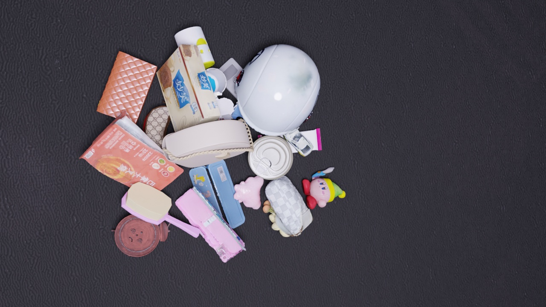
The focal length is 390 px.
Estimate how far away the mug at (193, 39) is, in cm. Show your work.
Endpoints: (189, 27), (205, 68)
True span ≈ 12.6 cm
Apparent span = √((205 − 189)² + (68 − 27)²) = 44 px
Distance from the camera = focal length × true span / apparent span = 390 × 12.6 / 44 = 111.7 cm
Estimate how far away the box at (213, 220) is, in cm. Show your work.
Endpoints: (183, 193), (236, 255)
True span ≈ 22.7 cm
Apparent span = √((236 − 183)² + (255 − 193)²) = 82 px
Distance from the camera = focal length × true span / apparent span = 390 × 22.7 / 82 = 108.0 cm
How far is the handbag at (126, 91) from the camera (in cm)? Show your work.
Endpoints: (137, 57), (113, 117)
True span ≈ 17.6 cm
Apparent span = √((137 − 113)² + (117 − 57)²) = 65 px
Distance from the camera = focal length × true span / apparent span = 390 × 17.6 / 65 = 105.6 cm
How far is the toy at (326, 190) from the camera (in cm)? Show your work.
Endpoints: (308, 207), (344, 191)
True span ≈ 12.3 cm
Apparent span = √((344 − 308)² + (207 − 191)²) = 39 px
Distance from the camera = focal length × true span / apparent span = 390 × 12.3 / 39 = 123.0 cm
